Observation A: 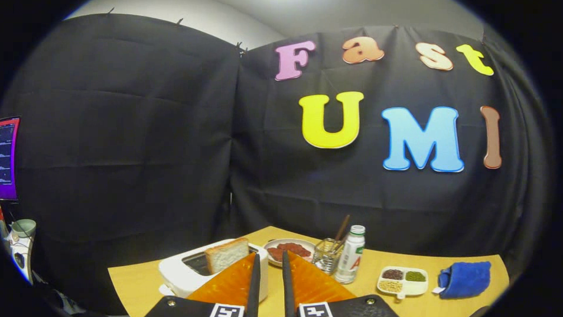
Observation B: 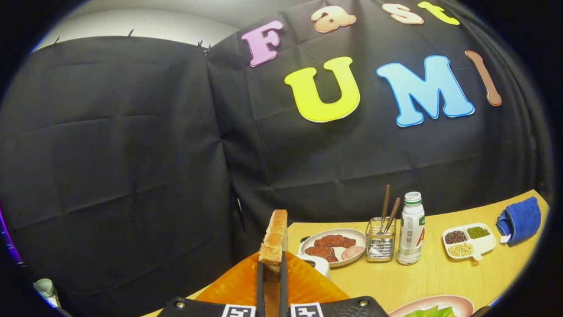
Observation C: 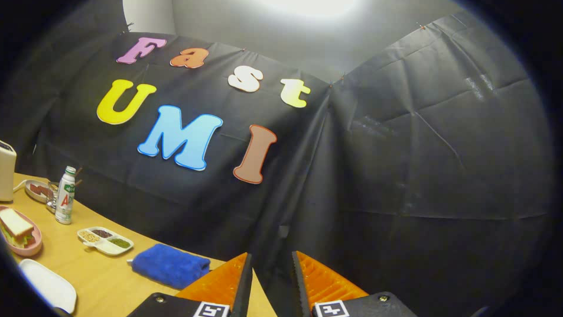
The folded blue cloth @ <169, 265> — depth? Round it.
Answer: Approx. 33 cm.
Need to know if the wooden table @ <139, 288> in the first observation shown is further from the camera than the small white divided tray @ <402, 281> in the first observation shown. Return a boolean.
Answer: False
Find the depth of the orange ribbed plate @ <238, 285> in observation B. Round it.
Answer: Approx. 8 cm.
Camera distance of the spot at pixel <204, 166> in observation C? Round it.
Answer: Approx. 85 cm.
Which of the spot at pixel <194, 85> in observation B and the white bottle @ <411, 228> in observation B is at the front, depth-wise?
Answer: The white bottle @ <411, 228> in observation B.
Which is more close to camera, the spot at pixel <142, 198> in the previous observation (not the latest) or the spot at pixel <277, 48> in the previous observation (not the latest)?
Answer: The spot at pixel <142, 198> in the previous observation (not the latest).
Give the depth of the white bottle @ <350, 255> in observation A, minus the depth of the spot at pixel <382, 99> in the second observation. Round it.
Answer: -27 cm.
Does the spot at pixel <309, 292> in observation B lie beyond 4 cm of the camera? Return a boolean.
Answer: True
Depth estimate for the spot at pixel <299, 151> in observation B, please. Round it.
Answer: Approx. 88 cm.
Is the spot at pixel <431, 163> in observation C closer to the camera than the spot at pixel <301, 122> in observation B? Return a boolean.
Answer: True
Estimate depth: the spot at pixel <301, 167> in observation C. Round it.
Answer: Approx. 99 cm.
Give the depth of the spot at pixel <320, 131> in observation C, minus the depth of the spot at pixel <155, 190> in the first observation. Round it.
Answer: 32 cm.
